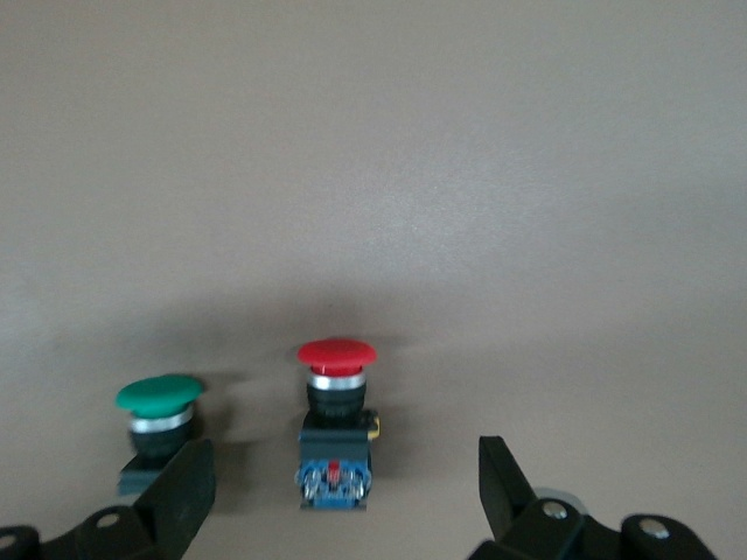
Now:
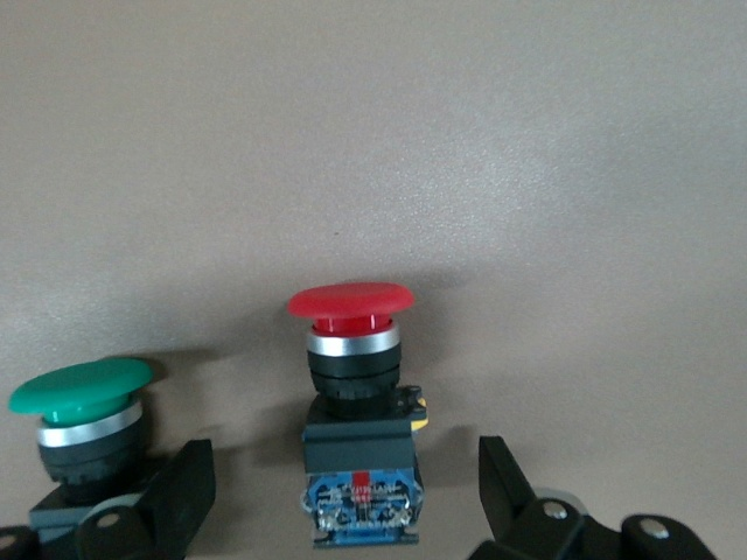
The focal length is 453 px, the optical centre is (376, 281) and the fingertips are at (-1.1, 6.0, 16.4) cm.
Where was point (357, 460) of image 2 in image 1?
[332, 454]
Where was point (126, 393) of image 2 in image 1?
[185, 402]
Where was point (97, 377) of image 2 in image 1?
[168, 390]
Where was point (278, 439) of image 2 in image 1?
[280, 437]
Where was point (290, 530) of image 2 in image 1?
[285, 496]
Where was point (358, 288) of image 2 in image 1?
[341, 346]
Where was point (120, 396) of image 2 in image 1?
[181, 403]
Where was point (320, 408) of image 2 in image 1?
[311, 420]
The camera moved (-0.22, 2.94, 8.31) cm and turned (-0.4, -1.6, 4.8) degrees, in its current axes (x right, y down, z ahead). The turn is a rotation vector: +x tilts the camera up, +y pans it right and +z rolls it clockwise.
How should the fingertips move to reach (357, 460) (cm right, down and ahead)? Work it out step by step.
In image 1: (332, 454)
Lens distortion: small
With the camera's turn undone = (332, 454) rotated by (0.4, 1.6, -4.8) degrees = (359, 453)
Shift in y = 453 - 460 = -7 px, too small to triangulate
Depth by eye: about 13.9 cm
Right of the camera = (x - centre x) * depth / focal length = (357 - 376) * 13.9 / 453 = -0.6 cm
Down from the camera = (y - centre y) * depth / focal length = (460 - 281) * 13.9 / 453 = 5.5 cm
From the fingertips = (right, down, depth) - fingertips = (-0.6, 5.5, 13.9) - (-1.1, 6.0, 16.4) = (0.5, -0.5, -2.5) cm
Between the fingers? yes
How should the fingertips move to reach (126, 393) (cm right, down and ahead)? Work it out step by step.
In image 1: (185, 402)
Lens distortion: small
With the camera's turn undone = (185, 402) rotated by (0.4, 1.6, -4.8) degrees = (211, 412)
Shift in x = 211 - 126 = 85 px
Pixels from centre = 211 - 376 = -165 px
Depth = (focal length * move right - pixels from centre * move ahead) / shift = (453 * (-0.22) - (-165) * 8.31) / 85 = (-99.66 - (-1371.15)) / 85 = 1271.49 / 85 = 15.0 cm
Right of the camera = (x - centre x) * depth / focal length = (126 - 376) * 15.0 / 453 = -8.3 cm
Down from the camera = (y - centre y) * depth / focal length = (393 - 281) * 15.0 / 453 = 3.7 cm
From the fingertips = (right, down, depth) - fingertips = (-8.3, 3.7, 15.0) - (-1.1, 6.0, 16.4) = (-7.2, -2.3, -1.4) cm
Between the fingers? no
